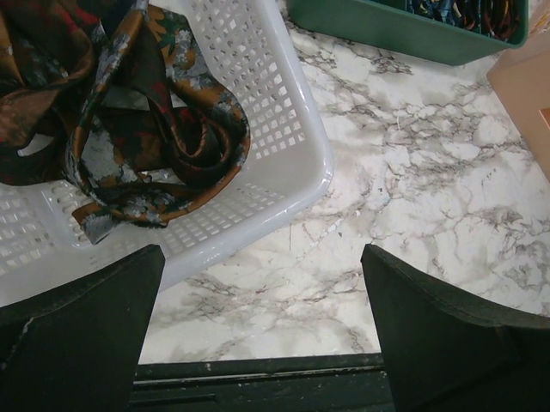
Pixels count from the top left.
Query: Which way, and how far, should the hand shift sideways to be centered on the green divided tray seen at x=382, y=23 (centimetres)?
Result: Should be 12.3 cm to the right.
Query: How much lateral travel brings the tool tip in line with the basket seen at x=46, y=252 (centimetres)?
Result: From here, 19.5 cm to the left.
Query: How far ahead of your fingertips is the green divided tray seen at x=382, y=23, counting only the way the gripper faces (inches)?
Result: Approximately 12.3 in.
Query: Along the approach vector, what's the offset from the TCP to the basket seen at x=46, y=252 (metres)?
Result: Estimated 0.077 m.
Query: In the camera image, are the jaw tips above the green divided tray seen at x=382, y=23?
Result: No.
